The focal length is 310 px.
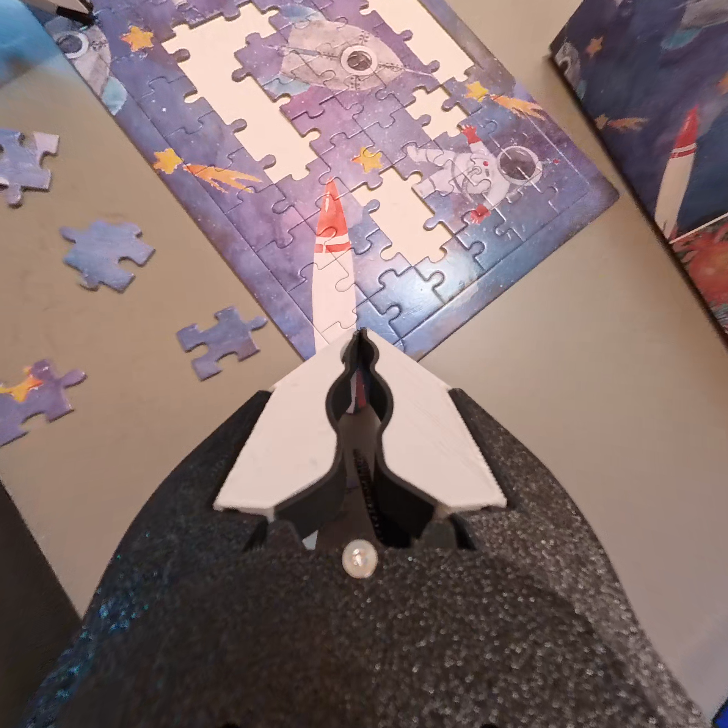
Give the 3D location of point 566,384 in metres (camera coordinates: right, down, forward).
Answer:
(0.109, 0.011, 0.165)

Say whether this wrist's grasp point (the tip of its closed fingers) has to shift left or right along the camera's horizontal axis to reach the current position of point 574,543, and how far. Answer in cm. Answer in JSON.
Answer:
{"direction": "right", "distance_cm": 4.0}

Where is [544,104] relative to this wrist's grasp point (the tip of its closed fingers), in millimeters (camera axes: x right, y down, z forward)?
(117, -152, 44)

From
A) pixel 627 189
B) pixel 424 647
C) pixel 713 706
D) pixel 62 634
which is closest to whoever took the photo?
pixel 424 647

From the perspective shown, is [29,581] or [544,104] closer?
[29,581]

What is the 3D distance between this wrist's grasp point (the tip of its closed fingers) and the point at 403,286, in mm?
37

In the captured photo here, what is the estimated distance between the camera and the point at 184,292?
152mm

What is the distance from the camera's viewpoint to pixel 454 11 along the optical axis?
7.92 inches

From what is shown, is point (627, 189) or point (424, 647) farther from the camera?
point (627, 189)

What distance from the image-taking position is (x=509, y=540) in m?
0.058

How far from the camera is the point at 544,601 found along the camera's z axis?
4.7 cm

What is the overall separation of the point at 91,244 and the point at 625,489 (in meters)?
0.295

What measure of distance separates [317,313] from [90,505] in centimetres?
13.0

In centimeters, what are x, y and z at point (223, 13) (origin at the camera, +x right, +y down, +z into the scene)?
(-8.3, -20.8, 18.2)

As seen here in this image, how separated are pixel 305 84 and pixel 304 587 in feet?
0.789

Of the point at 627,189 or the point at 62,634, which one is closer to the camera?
the point at 62,634

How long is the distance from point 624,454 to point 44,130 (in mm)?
347

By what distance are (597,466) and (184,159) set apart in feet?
0.892

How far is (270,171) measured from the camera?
0.553ft

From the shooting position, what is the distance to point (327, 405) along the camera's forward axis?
90mm

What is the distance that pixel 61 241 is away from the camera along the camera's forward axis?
150mm

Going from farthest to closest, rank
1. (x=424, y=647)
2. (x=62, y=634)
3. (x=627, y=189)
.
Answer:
1. (x=627, y=189)
2. (x=62, y=634)
3. (x=424, y=647)

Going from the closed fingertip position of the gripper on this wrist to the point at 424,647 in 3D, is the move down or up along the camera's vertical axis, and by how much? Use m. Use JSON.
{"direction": "down", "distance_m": 0.054}

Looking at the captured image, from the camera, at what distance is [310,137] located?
6.88 inches

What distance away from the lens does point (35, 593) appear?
118 millimetres

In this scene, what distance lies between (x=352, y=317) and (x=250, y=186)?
91 mm

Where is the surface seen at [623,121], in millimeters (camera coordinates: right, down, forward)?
(156, -145, 183)
